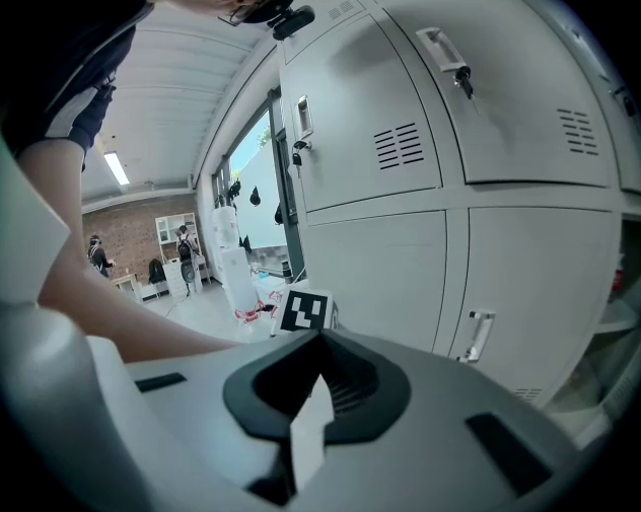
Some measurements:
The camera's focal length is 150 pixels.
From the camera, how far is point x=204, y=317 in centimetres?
175.1 centimetres
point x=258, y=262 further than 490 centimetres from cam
nope
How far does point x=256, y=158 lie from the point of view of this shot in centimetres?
173.6 centimetres
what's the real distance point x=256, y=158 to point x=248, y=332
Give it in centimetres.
202.5 centimetres
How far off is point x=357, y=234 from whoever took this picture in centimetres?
26.7 centimetres
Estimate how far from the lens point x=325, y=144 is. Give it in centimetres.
25.7 centimetres
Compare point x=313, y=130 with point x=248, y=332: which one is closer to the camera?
point x=313, y=130
